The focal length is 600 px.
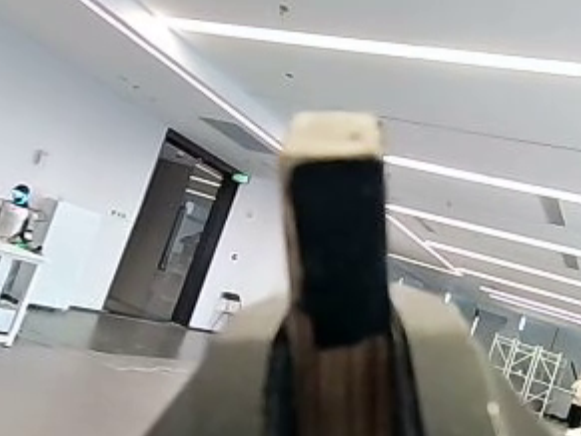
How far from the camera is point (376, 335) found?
7.6cm

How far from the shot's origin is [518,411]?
0.064 meters

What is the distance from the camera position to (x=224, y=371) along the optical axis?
0.071 m

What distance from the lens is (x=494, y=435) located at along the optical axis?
0.059m

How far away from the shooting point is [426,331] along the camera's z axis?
74mm

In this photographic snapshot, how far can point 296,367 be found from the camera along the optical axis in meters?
0.077

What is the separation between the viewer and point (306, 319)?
0.249 ft

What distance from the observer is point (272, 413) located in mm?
67
